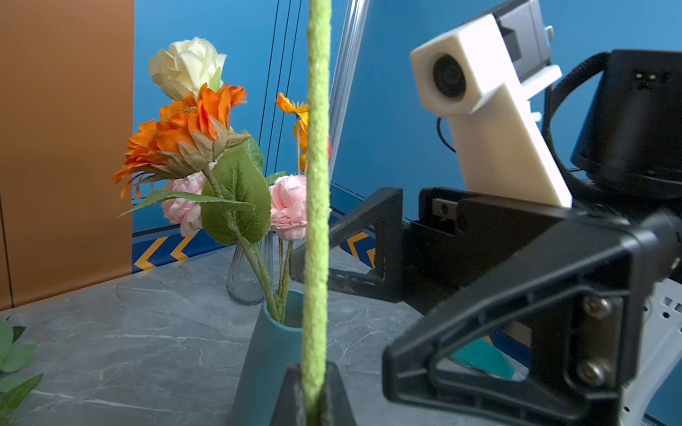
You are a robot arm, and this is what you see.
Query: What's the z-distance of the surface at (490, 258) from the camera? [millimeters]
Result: 158 millimeters.
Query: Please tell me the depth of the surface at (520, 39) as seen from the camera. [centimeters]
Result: 13.5 centimeters.
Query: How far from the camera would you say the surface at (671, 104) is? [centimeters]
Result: 15.6 centimeters.
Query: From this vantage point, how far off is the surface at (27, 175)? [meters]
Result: 0.503 meters.
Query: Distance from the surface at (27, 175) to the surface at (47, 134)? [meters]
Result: 0.073 meters.
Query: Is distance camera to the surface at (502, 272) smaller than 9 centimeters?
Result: No.
